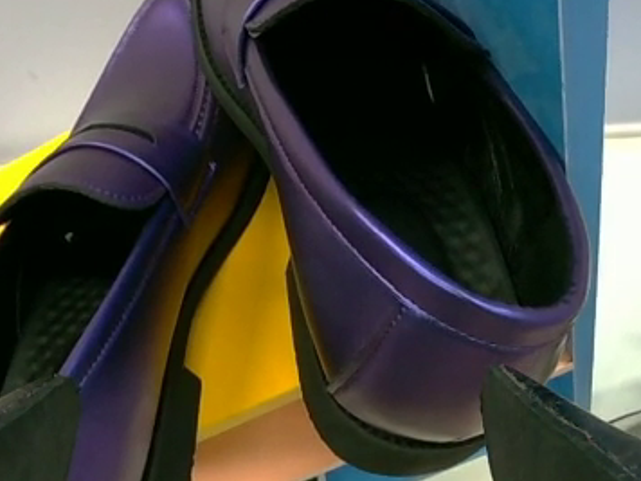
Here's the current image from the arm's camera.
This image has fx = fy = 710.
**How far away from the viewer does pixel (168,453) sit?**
10.3 inches

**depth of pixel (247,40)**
8.8 inches

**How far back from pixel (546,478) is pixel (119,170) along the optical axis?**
5.6 inches

